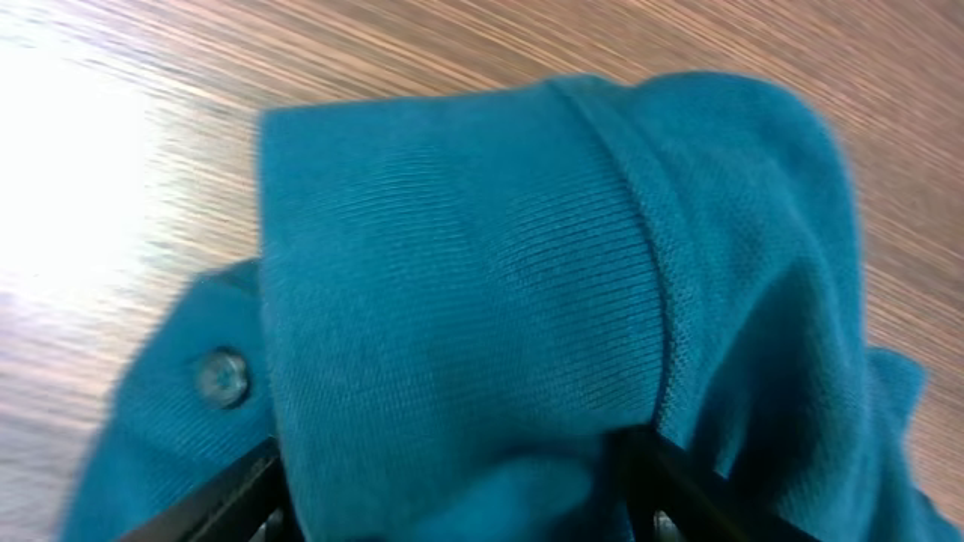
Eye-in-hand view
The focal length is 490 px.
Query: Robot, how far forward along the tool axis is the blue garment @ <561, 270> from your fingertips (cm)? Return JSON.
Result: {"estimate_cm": 0.8}
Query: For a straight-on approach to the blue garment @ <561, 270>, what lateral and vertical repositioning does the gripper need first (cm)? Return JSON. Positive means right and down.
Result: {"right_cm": 1.5, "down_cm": -3.5}
